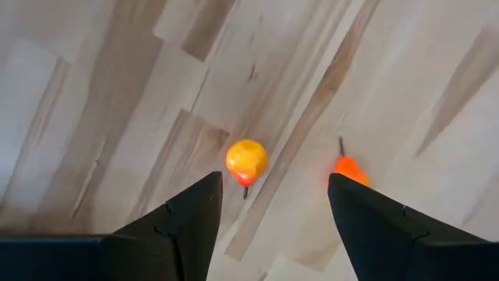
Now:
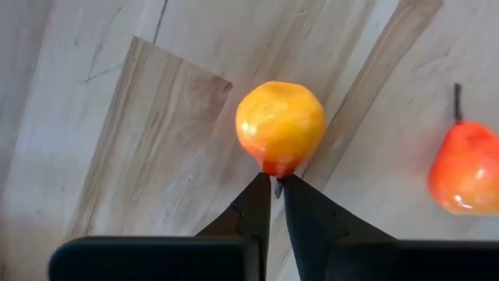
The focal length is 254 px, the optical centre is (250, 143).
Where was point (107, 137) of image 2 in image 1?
[161, 159]
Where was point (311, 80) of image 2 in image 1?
[270, 131]
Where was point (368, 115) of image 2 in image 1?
[300, 150]
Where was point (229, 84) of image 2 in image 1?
[228, 133]
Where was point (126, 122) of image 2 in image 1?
[173, 151]
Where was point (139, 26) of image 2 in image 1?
[184, 104]
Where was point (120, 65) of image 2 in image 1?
[173, 122]
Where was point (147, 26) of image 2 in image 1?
[188, 104]
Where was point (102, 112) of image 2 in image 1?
[160, 145]
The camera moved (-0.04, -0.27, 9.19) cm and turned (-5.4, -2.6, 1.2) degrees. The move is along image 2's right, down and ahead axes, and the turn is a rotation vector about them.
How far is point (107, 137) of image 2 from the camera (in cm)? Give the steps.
In image 1: (161, 159)
Lens distortion: small
With the camera's turn undone = (161, 159) rotated by (5.4, 2.6, -1.2) degrees = (174, 137)
Parallax in x = 174 - 107 = 67 px
Pixels from centre = 174 - 250 = -76 px
Depth = (focal length × move right - pixels from centre × move ahead) / parallax = (254 × (-0.04) - (-76) × 9.19) / 67 = (-10.16 - (-698.44)) / 67 = 688.28 / 67 = 10.3 cm
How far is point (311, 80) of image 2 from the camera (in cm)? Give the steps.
In image 1: (270, 131)
Lens distortion: small
With the camera's turn undone = (270, 131) rotated by (5.4, 2.6, -1.2) degrees = (281, 106)
Parallax in x = 281 - 311 = -30 px
Pixels from centre = 281 - 250 = 31 px
Depth = (focal length × move right - pixels from centre × move ahead) / parallax = (254 × (-0.04) - 31 × 9.19) / (-30) = (-10.16 - 284.89) / (-30) = -295.05 / (-30) = 9.8 cm
